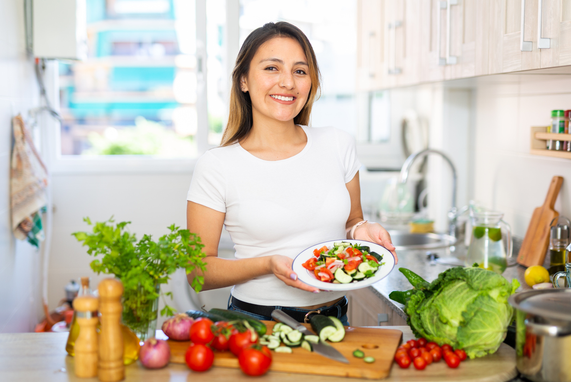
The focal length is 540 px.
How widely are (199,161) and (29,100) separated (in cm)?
151

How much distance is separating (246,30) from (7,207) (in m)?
1.68

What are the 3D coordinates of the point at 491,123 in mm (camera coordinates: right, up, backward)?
(911, 300, -2402)

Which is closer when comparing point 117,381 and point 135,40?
point 117,381

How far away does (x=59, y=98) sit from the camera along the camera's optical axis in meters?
3.09

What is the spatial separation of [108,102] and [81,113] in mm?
175

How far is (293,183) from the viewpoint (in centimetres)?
149

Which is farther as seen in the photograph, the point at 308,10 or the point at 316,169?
the point at 308,10

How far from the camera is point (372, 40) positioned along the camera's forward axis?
109 inches

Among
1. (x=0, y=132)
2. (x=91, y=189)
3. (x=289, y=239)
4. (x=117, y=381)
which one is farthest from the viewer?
(x=91, y=189)

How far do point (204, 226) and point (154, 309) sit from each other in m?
0.35

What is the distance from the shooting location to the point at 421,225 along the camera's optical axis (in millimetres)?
2600

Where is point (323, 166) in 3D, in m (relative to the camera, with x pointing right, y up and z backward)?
(0.11, 0.07, -1.54)

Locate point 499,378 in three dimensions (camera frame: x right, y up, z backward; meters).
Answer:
(0.41, -0.36, -1.03)

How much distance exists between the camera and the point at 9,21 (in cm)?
228

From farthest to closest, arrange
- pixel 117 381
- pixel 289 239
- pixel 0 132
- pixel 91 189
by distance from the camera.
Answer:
pixel 91 189, pixel 0 132, pixel 289 239, pixel 117 381

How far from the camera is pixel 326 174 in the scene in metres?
1.54

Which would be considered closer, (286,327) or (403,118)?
(286,327)

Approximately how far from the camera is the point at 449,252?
222cm

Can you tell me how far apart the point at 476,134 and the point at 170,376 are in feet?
6.57

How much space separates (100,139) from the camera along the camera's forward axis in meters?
3.26

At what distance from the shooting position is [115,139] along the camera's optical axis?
3.30 m

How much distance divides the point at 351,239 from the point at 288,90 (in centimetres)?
45
